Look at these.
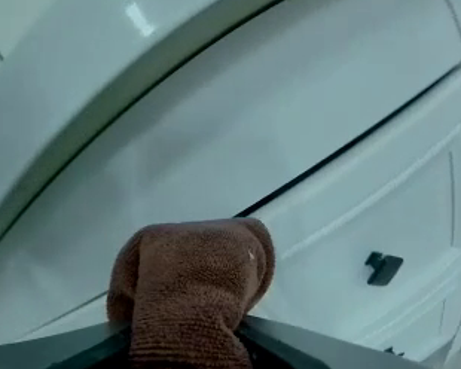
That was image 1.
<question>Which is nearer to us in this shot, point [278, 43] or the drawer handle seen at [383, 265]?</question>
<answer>Point [278, 43].</answer>
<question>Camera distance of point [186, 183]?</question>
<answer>~0.136 metres.</answer>
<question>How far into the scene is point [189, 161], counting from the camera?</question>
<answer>~0.132 metres.</answer>
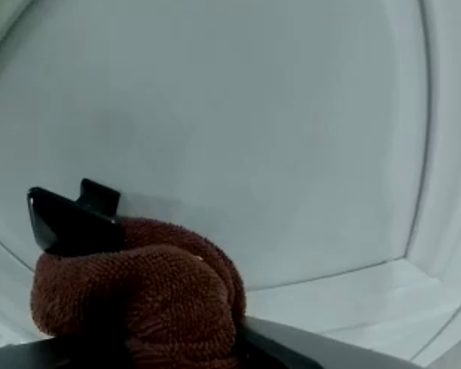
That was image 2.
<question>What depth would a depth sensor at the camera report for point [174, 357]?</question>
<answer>~0.055 metres.</answer>
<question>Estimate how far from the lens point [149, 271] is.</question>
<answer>~0.065 metres.</answer>
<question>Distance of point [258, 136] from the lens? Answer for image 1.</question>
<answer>~0.135 metres.</answer>
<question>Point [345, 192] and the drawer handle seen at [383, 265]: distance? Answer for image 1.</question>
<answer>~0.094 metres.</answer>
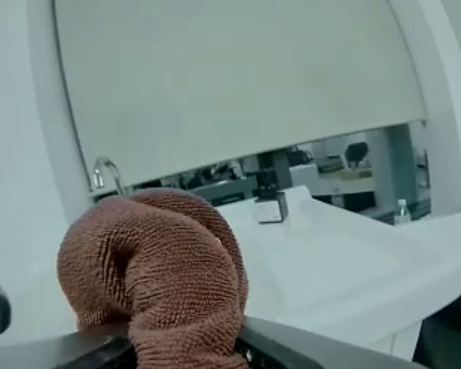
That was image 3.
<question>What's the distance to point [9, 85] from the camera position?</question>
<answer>~0.572 metres.</answer>
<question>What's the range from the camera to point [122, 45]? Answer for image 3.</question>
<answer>~0.763 metres.</answer>
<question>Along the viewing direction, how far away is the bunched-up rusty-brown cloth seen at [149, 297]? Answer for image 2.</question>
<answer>~0.062 metres.</answer>
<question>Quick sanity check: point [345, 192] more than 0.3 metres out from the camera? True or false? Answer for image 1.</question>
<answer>False.</answer>
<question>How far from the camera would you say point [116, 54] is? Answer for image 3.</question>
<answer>~0.762 metres.</answer>
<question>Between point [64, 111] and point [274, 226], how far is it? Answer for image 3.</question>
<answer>~0.884 metres.</answer>
